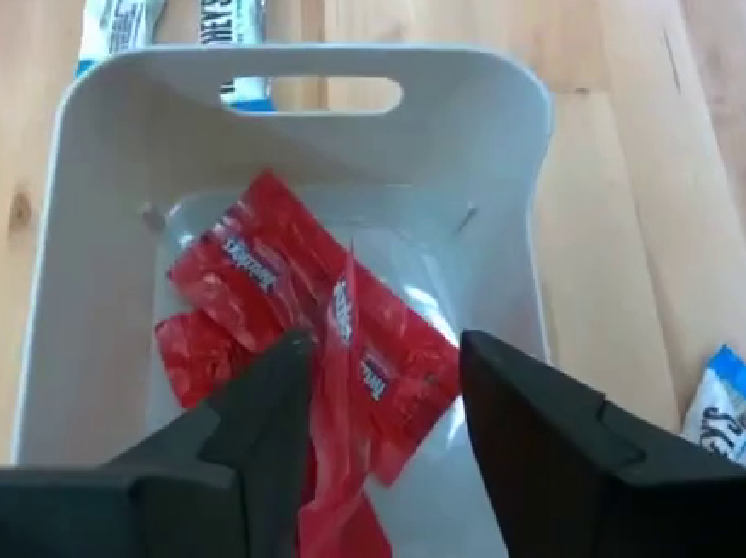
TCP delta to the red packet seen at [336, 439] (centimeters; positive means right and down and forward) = (-1.1, +6.7, +5.9)
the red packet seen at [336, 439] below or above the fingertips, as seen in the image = below
